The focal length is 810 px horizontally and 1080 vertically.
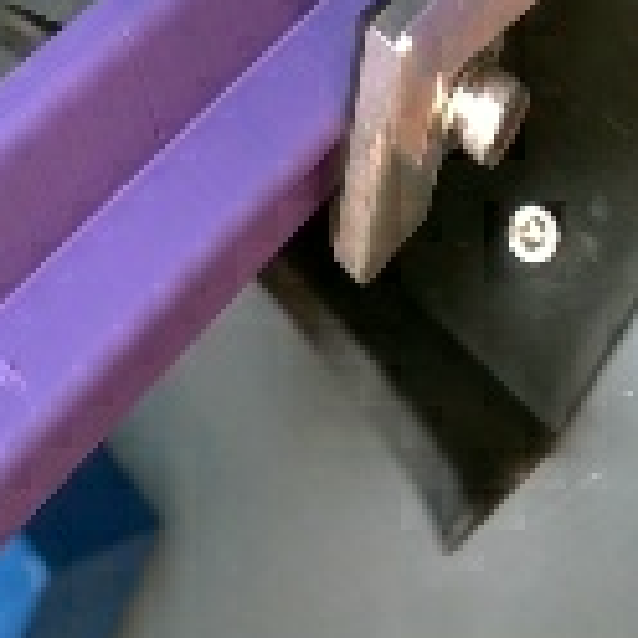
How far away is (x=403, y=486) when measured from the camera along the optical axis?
0.673 ft

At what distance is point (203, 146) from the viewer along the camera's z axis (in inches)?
5.44

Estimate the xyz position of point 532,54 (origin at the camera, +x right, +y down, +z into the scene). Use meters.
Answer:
(0.046, -0.044, 0.183)

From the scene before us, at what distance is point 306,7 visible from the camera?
155mm

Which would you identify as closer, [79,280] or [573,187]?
[79,280]

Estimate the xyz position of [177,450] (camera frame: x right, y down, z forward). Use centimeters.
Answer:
(-4.2, 2.9, 23.4)

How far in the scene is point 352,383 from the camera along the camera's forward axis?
0.14 meters

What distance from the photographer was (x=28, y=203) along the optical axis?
0.400 ft

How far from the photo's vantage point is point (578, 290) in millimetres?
180

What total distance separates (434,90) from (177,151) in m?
0.04

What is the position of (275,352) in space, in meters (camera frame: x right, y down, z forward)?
(-0.012, 0.007, 0.219)

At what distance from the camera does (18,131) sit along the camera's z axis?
11.7 centimetres

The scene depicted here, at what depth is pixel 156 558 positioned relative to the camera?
0.779 ft

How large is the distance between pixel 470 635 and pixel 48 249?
0.12 metres

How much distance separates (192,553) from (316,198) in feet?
0.38

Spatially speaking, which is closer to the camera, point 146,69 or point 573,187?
point 146,69

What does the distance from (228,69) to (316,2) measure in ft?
0.08

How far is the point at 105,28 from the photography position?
127 millimetres

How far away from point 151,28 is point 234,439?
0.374 ft

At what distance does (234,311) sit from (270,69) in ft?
0.28

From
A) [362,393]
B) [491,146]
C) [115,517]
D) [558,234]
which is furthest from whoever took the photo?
[115,517]

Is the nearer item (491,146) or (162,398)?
(491,146)

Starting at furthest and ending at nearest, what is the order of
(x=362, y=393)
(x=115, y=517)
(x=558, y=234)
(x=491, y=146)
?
(x=115, y=517), (x=558, y=234), (x=362, y=393), (x=491, y=146)
